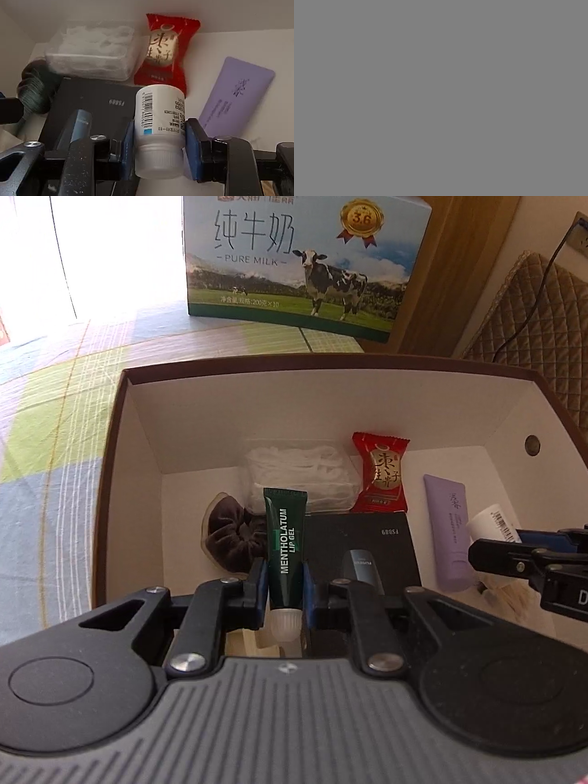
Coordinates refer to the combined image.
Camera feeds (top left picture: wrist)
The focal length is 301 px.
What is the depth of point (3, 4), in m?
0.29
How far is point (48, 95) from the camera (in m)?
0.27
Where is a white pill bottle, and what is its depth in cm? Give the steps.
Pixel: (160, 121)
Opposite edges: (159, 84), (159, 179)
Span in the image = 179 - 84 = 95 px
Real span ~ 4.2 cm
Depth = focal length * real span / span in the image = 301 * 4.2 / 95 = 13.3 cm
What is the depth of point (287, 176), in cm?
7.3
